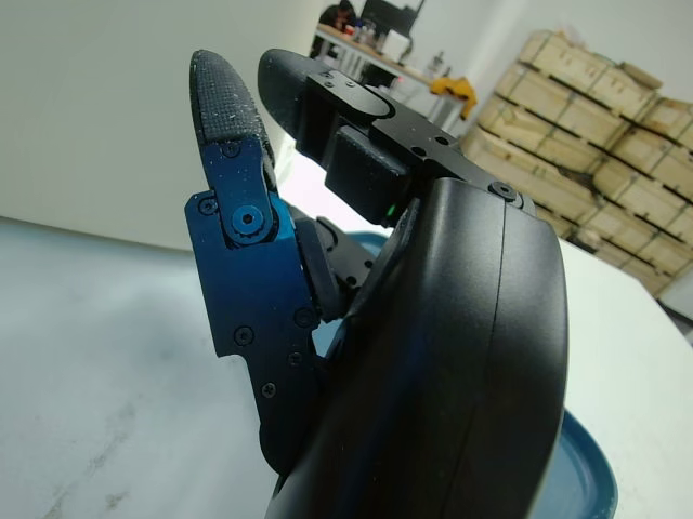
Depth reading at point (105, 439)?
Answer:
4.8 inches
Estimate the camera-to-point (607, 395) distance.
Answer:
11.0 inches
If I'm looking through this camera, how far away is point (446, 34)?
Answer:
121.6 inches
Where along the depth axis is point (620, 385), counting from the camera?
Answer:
11.7 inches
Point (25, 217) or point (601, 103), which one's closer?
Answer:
point (25, 217)
